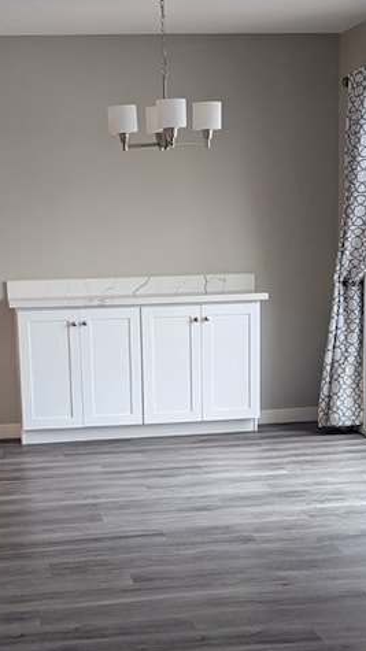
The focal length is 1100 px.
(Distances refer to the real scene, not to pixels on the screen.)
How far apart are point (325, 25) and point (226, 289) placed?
5.67ft

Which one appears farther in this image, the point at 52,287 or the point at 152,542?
the point at 52,287

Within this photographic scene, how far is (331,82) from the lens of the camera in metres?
7.48

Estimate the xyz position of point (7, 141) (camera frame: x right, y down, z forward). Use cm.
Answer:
(-111, -114, 715)

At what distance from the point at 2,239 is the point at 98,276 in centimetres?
66

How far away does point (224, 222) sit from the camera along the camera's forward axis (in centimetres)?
742

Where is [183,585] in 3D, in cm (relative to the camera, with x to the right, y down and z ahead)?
(0, 103, 426)

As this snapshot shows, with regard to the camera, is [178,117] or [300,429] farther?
[300,429]

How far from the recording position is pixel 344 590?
416cm

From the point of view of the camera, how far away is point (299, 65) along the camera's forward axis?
7.42 metres

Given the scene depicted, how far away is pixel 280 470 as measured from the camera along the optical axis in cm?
615

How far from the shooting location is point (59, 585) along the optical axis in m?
4.31

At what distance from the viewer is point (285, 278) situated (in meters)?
7.51

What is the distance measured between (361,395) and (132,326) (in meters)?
1.56

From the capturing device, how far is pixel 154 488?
584 centimetres

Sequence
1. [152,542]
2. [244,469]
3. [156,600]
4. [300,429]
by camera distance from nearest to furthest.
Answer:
[156,600] → [152,542] → [244,469] → [300,429]

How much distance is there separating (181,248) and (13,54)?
5.24 feet

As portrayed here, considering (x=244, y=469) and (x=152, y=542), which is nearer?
(x=152, y=542)

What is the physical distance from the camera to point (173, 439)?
7088mm

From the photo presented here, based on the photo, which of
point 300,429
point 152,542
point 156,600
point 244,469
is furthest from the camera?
point 300,429

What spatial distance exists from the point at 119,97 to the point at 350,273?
6.03ft

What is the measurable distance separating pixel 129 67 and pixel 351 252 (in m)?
1.83

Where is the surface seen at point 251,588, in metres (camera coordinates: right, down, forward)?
(0.27, 1.03, 4.21)
